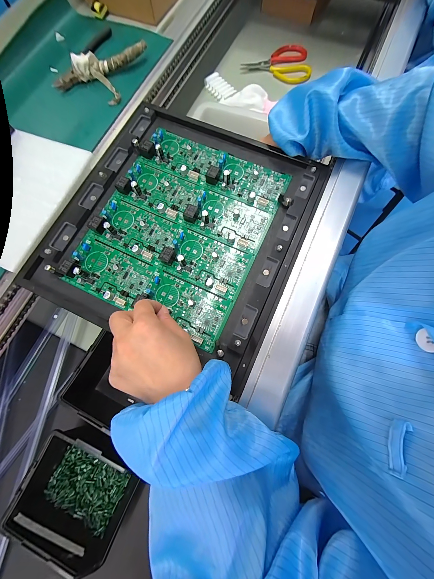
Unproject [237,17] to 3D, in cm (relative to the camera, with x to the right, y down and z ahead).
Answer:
(5.6, -74.9, 57.3)

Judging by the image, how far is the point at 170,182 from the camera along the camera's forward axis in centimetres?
31.5

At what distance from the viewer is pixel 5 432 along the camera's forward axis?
1.060ft

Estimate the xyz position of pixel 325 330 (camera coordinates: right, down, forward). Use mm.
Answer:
(145, 55, 278)

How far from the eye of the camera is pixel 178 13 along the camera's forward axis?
378 millimetres

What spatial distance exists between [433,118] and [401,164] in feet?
0.197

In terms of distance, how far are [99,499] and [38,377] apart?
0.207 meters

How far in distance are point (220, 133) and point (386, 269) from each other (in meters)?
0.305

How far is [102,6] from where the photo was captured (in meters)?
0.378

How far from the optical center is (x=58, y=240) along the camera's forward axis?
28.8 centimetres

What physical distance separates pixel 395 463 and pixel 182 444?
0.149m

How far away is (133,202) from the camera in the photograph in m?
0.308

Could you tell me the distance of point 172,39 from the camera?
37.2 centimetres

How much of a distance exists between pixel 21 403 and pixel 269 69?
853mm

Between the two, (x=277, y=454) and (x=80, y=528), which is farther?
(x=80, y=528)

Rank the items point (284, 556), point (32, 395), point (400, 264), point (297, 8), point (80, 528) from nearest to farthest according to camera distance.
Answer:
1. point (284, 556)
2. point (400, 264)
3. point (80, 528)
4. point (32, 395)
5. point (297, 8)

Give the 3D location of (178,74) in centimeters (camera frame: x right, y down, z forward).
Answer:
(-7.4, -40.9, 39.5)

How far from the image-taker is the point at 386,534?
5.47 inches

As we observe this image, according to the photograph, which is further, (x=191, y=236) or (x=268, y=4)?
(x=268, y=4)

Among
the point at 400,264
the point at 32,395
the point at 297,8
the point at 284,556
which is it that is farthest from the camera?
the point at 297,8

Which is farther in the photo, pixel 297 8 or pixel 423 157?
pixel 297 8

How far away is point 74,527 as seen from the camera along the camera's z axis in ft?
0.905

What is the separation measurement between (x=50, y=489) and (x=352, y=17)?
4.111 feet
